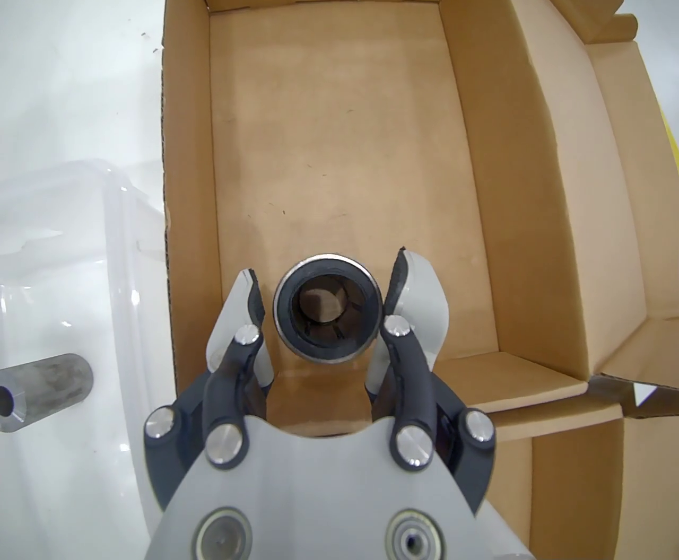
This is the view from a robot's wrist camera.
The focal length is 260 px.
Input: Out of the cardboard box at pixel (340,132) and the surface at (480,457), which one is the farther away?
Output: cardboard box at pixel (340,132)
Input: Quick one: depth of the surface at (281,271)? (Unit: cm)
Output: 18.5
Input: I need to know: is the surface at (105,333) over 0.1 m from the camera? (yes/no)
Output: yes
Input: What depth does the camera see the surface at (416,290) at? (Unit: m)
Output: 0.099
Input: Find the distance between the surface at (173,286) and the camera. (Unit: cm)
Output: 12.2
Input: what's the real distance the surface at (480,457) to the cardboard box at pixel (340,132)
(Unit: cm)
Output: 20.7
